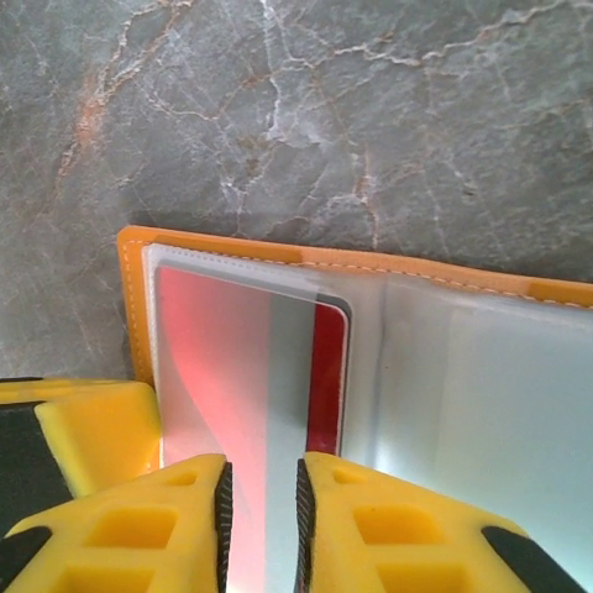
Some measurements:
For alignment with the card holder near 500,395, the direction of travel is right.
